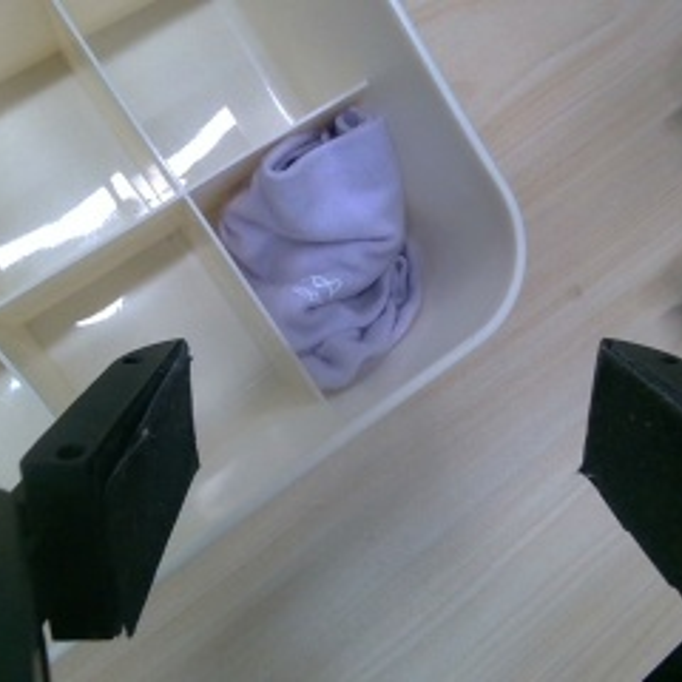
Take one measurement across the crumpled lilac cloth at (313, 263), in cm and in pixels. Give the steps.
Real size ≈ 4.8 cm
Edges: (258, 299), (404, 206)
Size in pixels = sqrt((404 - 258)^2 + (299 - 206)^2) = 173 px
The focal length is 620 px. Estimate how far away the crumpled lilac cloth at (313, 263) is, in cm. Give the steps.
Depth = focal length * real size / size in pixels = 620 * 4.8 / 173 = 17.2 cm
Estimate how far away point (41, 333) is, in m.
0.19
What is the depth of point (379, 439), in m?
0.22
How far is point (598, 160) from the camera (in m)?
0.24
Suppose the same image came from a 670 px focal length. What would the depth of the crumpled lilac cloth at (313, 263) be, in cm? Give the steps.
Depth = focal length * real size / size in pixels = 670 * 4.8 / 173 = 18.6 cm
